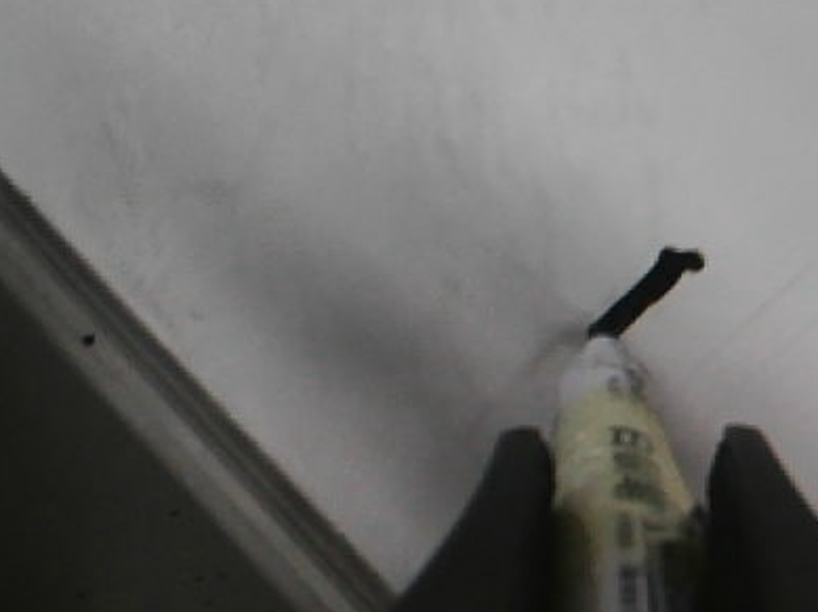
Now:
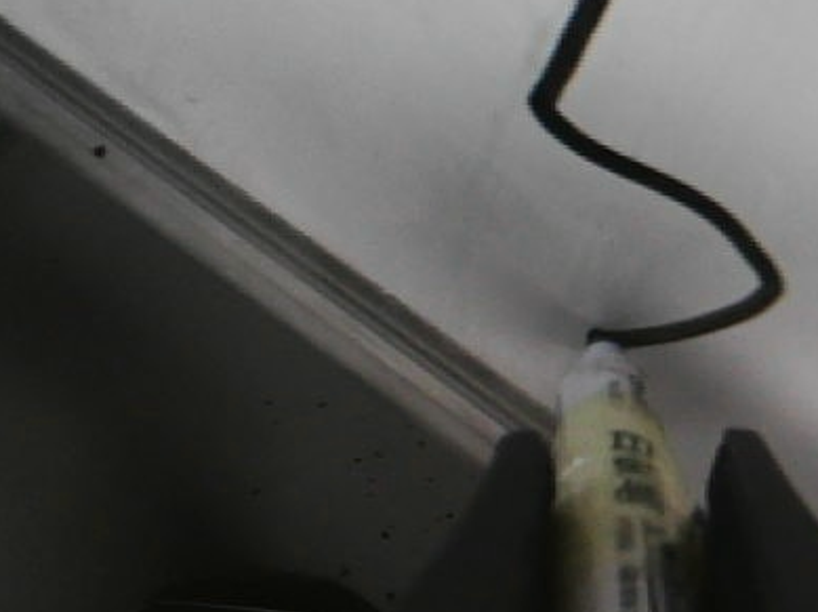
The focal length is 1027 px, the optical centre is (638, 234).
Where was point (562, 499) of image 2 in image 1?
on the gripper
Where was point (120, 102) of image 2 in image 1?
[123, 300]
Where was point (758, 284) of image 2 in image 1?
hidden
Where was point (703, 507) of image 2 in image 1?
on the gripper
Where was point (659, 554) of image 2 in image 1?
on the gripper
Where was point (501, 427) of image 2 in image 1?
out of view
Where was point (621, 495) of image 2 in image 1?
on the gripper
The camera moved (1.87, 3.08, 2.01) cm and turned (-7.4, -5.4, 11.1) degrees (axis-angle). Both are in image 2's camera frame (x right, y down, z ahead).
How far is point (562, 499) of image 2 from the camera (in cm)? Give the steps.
Same point in image 1: it moves with the camera, so can't triangulate
Estimated depth ≈ 9.8 cm
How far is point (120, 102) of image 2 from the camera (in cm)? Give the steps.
Same point in image 1: (123, 300)
Lens distortion: small
With the camera's turn undone = (123, 300) rotated by (7.4, 5.4, -11.1) degrees = (250, 252)
Parallax in y = 252 - 102 = 150 px
Pixels from centre = 252 - 234 = 18 px
Depth = (focal length * move down - pixels from centre * move ahead) / parallax = (1027 * 3.08 - 18 * 2.01) / 150 = (3163.16 - 36.18) / 150 = 3126.98 / 150 = 20.8 cm
